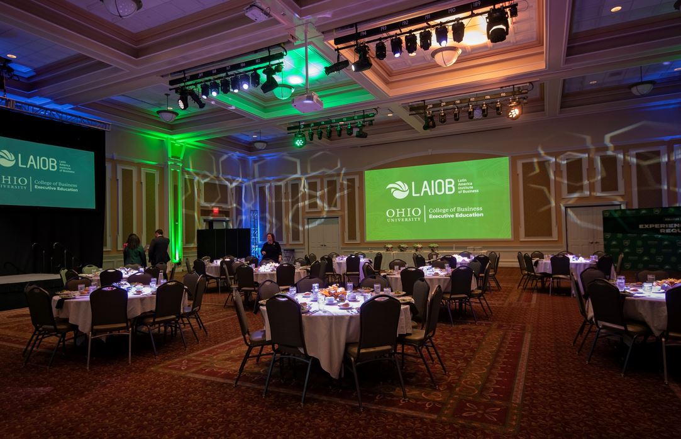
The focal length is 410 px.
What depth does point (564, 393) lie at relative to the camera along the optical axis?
11.6ft

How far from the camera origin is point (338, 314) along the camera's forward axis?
361 cm

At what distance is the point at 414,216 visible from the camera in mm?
13695

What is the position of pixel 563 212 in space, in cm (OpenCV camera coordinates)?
(646, -21, 1180)

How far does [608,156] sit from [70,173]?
1409 centimetres

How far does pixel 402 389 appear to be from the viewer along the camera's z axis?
367 cm

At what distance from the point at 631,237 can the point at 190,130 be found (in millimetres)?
12603

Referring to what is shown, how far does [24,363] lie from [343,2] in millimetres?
6126

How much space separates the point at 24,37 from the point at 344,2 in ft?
18.9

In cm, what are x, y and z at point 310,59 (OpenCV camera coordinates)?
(-63, -334, 849)

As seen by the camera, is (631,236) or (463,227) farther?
(463,227)

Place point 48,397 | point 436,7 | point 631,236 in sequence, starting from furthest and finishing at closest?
1. point 631,236
2. point 436,7
3. point 48,397

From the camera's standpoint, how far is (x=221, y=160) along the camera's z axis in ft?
49.6

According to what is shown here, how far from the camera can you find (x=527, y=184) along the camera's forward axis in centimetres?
1220

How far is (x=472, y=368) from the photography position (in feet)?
13.8

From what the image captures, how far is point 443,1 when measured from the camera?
580 cm

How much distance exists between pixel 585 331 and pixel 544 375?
2.13 meters

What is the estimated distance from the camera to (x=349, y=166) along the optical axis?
1488 cm

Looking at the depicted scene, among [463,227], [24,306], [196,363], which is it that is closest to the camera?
[196,363]

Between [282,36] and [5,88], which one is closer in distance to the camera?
[282,36]

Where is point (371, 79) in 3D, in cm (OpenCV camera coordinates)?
(67, -298, 869)

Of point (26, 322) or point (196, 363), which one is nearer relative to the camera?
point (196, 363)

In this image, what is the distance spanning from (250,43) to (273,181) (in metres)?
9.67
